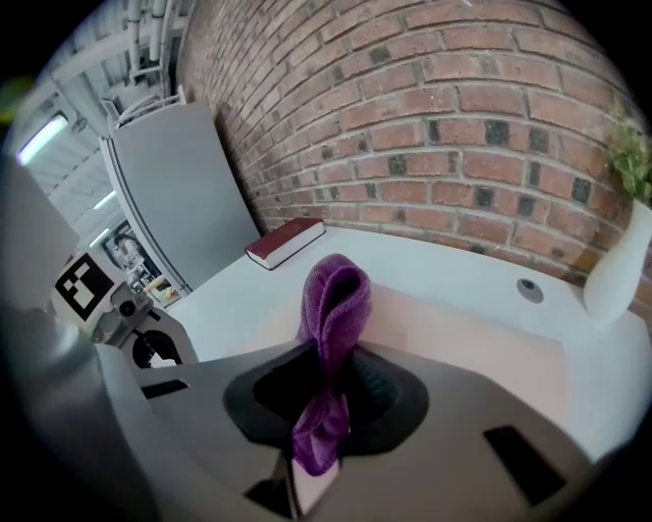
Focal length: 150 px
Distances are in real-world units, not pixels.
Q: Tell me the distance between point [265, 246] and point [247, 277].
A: About 10.4 cm
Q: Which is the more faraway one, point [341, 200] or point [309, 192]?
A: Point [309, 192]
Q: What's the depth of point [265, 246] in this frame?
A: About 42.5 cm
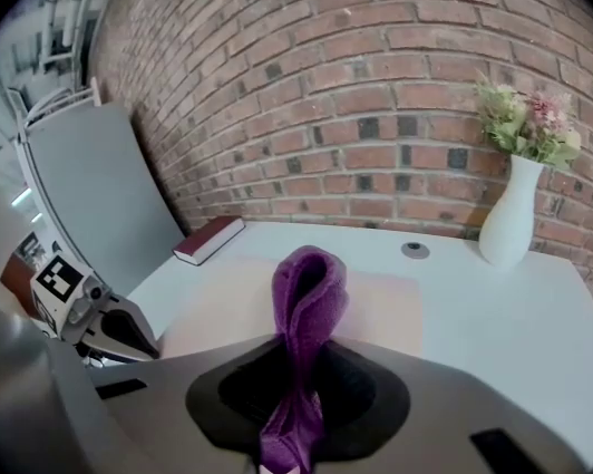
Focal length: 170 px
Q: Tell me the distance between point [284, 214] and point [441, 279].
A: About 45.6 cm
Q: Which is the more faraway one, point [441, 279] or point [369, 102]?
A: Point [369, 102]
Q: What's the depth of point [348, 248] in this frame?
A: About 37.1 cm
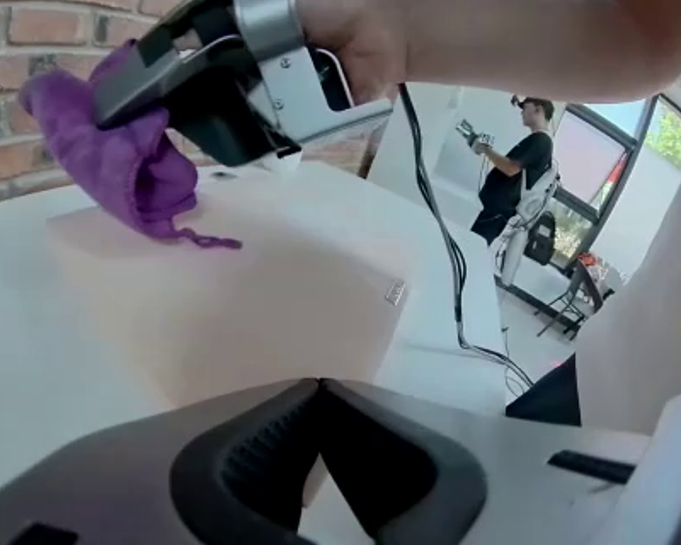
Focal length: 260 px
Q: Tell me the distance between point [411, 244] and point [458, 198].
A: About 94.8 cm
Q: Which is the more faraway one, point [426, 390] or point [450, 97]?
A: Point [450, 97]
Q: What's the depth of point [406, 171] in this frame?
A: About 130.0 cm
